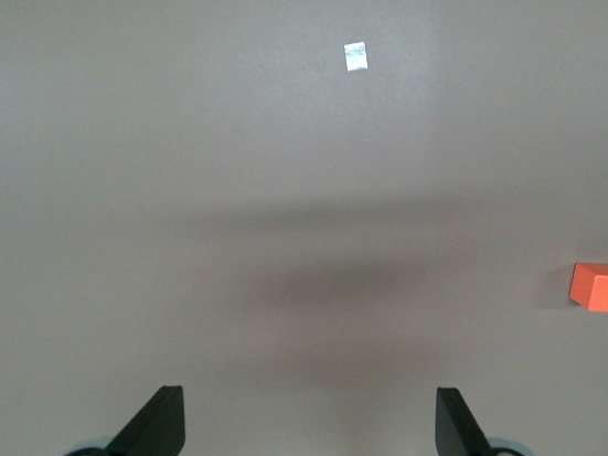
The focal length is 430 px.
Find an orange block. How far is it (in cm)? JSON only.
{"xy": [601, 287], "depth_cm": 52.4}
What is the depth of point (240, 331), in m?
0.589
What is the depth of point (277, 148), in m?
0.528
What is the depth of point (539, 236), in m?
0.556
